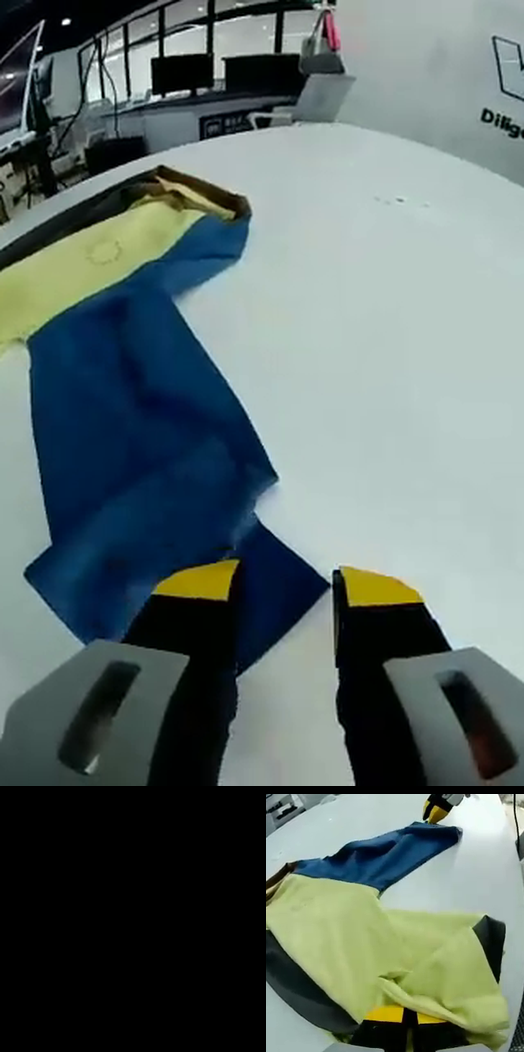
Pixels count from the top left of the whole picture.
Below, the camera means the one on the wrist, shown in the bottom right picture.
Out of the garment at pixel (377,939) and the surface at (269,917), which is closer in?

the garment at pixel (377,939)

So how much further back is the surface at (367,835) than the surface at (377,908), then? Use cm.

13.2 cm

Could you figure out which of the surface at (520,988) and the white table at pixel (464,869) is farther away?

the white table at pixel (464,869)

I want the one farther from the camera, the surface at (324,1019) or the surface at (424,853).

the surface at (424,853)

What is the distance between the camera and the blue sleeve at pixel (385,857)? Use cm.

24.0 cm

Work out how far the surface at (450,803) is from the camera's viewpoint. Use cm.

24.7 cm

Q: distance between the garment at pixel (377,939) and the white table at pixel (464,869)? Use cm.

15.5 cm

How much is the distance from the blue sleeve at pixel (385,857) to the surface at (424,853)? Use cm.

5.9 cm

